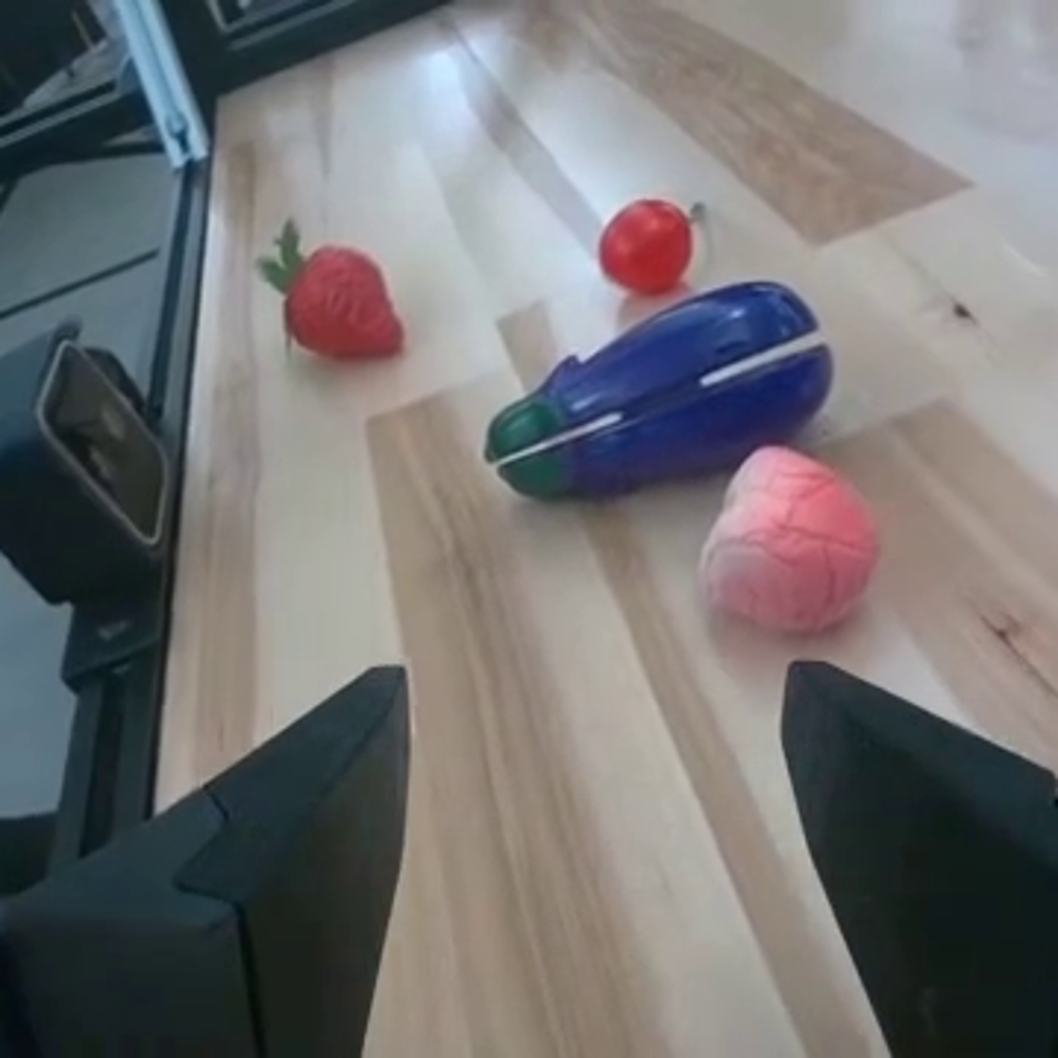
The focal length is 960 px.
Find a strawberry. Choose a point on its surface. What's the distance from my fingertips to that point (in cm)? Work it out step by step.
Where the fingertips would meet: at (602, 697), depth ≈ 10.9 cm
Strawberry: at (339, 312), depth ≈ 27.4 cm
Ahead = object depth - fingertip depth = 27.4 - 10.9 = 16.5 cm
Right of the fingertips ≈ -5.9 cm
Down from the fingertips ≈ -8.2 cm
Distance = sqrt(ahead^2 + right^2 + down^2) = sqrt(16.5^2 + (-5.9)^2 + (-8.2)^2) = 19.3 cm
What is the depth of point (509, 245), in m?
0.31
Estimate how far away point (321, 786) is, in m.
0.07
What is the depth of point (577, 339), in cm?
25.9
